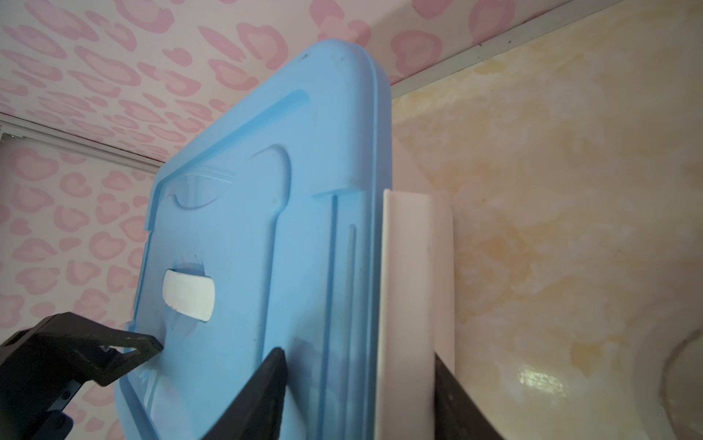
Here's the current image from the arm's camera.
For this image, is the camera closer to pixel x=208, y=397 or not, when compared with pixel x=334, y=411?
No.
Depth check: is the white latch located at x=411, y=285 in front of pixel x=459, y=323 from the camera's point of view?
Yes.
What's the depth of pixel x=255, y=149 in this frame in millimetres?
144 millimeters.
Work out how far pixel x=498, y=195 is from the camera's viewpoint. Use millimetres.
216 millimeters.
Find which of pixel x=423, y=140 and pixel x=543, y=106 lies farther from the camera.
Pixel x=423, y=140.
